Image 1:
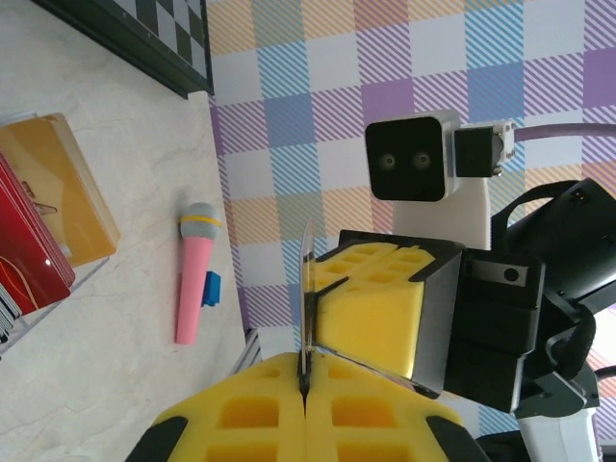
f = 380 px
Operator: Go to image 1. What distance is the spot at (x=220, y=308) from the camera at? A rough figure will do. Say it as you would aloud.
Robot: sixty centimetres
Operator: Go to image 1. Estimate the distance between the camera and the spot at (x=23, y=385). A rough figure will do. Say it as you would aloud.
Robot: twenty-six centimetres
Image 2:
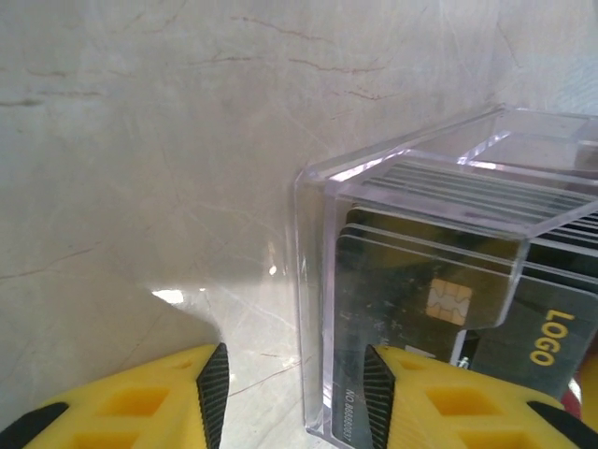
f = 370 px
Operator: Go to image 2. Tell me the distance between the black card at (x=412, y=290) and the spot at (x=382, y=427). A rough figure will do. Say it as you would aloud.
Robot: three centimetres
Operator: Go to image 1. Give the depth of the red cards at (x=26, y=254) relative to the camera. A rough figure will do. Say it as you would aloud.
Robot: twenty centimetres
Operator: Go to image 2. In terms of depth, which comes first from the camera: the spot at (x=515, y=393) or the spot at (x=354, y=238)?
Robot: the spot at (x=515, y=393)
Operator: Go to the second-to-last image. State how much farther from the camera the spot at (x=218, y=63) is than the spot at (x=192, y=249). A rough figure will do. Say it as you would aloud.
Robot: twenty-one centimetres
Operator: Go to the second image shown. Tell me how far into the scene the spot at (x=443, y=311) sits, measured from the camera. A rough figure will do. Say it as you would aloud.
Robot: eight centimetres
